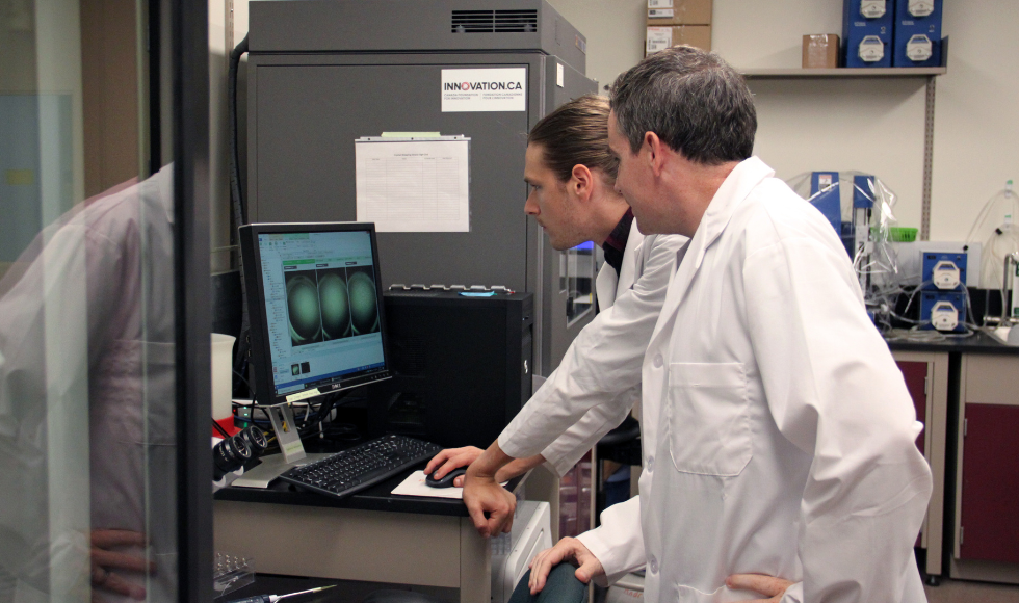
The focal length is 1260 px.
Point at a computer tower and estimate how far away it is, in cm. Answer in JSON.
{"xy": [454, 366], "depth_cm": 271.2}
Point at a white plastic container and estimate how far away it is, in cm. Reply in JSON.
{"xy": [221, 375], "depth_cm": 266.4}
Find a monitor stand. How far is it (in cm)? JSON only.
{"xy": [271, 470], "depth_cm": 250.9}
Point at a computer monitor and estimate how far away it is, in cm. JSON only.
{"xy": [313, 308], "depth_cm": 257.9}
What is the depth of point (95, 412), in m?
1.420
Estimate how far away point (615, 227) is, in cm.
265.5
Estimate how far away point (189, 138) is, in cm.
141.4
